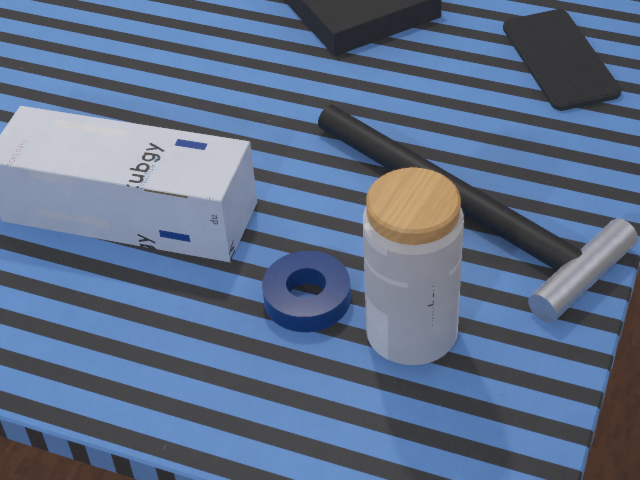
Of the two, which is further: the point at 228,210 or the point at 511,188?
the point at 511,188

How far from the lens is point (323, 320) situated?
37.24 inches

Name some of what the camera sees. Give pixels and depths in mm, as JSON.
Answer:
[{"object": "jar", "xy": [412, 265], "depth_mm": 837}, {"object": "hammer", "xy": [502, 220], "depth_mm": 994}]

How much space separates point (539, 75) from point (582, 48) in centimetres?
6.0

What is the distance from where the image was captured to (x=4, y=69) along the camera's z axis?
120.4cm

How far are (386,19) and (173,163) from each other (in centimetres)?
31.6

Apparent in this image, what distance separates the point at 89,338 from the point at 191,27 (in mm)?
409

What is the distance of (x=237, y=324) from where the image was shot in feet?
3.154

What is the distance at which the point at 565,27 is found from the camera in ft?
3.917

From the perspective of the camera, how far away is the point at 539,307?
37.08 inches

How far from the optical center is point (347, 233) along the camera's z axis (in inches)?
40.35

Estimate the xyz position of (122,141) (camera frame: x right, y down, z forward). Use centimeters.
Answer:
(-16.5, -8.2, 101.1)

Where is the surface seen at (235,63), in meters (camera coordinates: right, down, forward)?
(-0.083, -0.174, 1.193)

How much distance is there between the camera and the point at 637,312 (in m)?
2.078

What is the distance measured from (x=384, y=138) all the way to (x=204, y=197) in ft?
0.629

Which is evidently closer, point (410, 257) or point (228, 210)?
point (410, 257)

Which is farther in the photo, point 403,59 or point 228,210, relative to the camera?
point 403,59

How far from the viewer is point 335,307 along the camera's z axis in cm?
94.4
